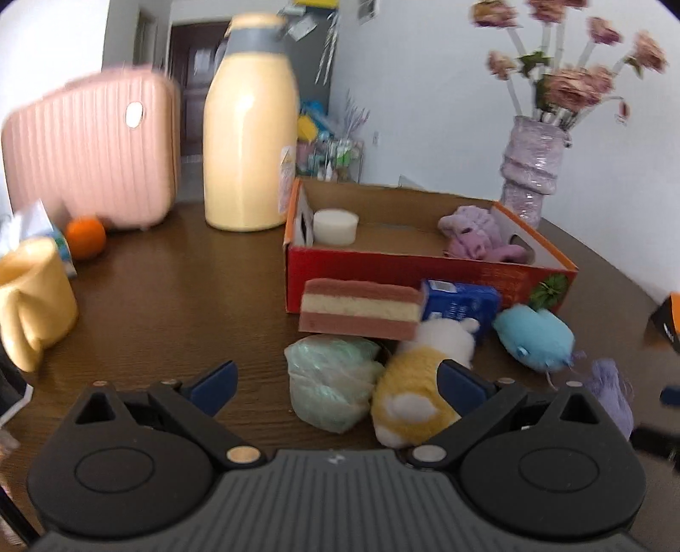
**How far does the camera sit from the pink-and-cream layered sponge seen at (361, 310)?**
18.3 cm

**Compare the yellow-and-white plush seen at (414, 390) with point (233, 122): which one is closer to the camera?**
the yellow-and-white plush seen at (414, 390)

**How much more distant from the viewpoint is point (193, 286) than point (401, 374)?**
13.7 cm

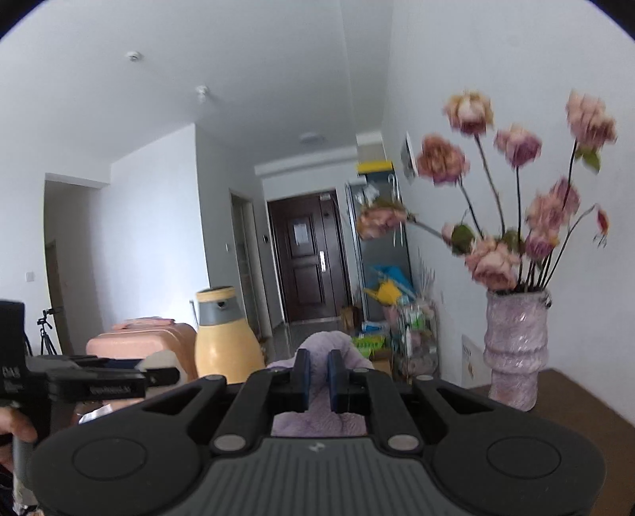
**How far does the camera sit from point (547, 121)?**
43.7 cm

**Compare point (295, 257) with the fluffy lilac headband seen at (324, 421): which one is closer to the camera?**
the fluffy lilac headband seen at (324, 421)

**How much more distant from the viewpoint is point (299, 290) than point (201, 256)?**
219.0 cm

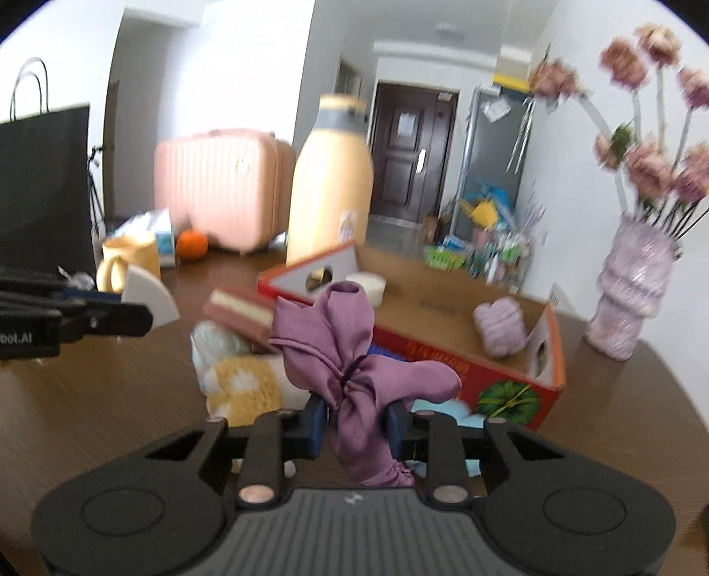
**How far does the camera sit from the purple satin bow seen at (355, 368)?**
14.2 cm

**Compare the yellow-and-white fuzzy cloth seen at (242, 386) with point (510, 65): which one is closer to the camera?**
the yellow-and-white fuzzy cloth seen at (242, 386)

**How much more distant from the viewpoint is point (393, 141) than point (176, 93)?**
170.5 cm

